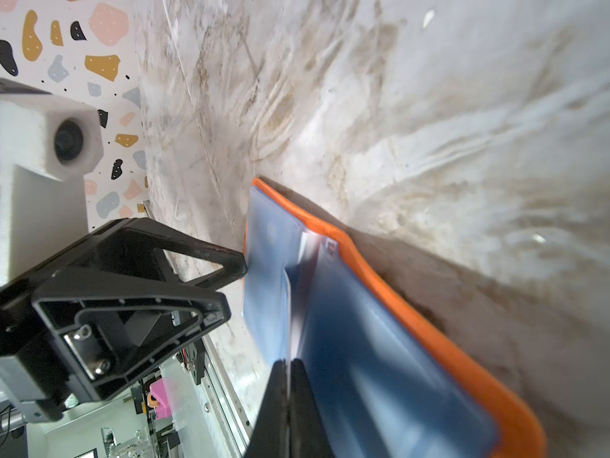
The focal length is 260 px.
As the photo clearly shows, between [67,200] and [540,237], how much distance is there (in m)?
0.20

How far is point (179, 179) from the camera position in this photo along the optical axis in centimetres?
29.7

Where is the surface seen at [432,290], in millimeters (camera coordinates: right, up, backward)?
(38, -17, -81)

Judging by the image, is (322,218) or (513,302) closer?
(513,302)

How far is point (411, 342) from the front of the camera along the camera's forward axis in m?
0.08

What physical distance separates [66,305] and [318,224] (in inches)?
4.63

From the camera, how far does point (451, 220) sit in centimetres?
7.4

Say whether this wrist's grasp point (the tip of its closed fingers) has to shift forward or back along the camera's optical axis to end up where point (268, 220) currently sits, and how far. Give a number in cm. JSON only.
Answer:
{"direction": "forward", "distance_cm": 4.2}

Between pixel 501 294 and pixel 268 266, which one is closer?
pixel 501 294

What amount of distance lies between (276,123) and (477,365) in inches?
4.69

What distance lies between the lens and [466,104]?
67mm

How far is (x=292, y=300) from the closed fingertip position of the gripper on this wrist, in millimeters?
29

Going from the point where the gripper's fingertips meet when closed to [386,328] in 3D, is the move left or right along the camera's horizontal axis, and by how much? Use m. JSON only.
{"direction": "right", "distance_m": 0.032}

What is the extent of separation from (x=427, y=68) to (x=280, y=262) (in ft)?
0.31

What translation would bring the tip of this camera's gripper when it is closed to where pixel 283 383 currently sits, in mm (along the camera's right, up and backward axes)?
(0, 5, 15)

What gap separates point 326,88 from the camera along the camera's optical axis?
0.333 feet

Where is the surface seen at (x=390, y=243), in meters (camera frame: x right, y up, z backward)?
(0.029, -0.005, -0.090)

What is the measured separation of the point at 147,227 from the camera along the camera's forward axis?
16.0 cm

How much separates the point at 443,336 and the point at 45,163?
0.529ft

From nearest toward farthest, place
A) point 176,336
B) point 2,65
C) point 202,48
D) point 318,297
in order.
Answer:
point 318,297 < point 176,336 < point 202,48 < point 2,65

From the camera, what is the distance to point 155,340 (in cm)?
13.5

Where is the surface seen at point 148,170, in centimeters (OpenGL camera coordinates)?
(-29.6, 10.4, -46.5)

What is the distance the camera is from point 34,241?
0.12m

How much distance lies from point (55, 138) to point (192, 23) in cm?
15.3

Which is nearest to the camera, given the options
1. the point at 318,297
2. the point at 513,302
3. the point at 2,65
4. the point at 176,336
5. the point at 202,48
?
the point at 513,302

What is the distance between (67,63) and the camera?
41.0 cm
